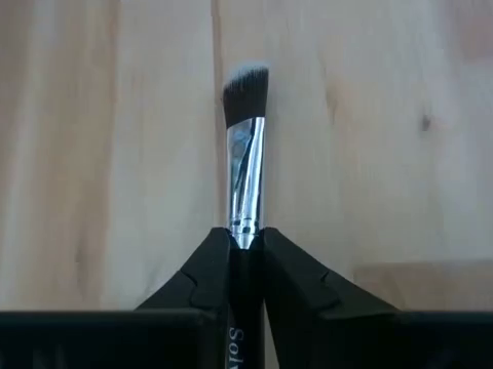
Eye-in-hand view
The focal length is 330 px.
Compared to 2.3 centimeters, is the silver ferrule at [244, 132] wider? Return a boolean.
False
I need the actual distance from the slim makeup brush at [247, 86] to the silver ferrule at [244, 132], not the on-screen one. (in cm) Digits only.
1.9
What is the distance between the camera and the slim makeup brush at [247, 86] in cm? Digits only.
11.9
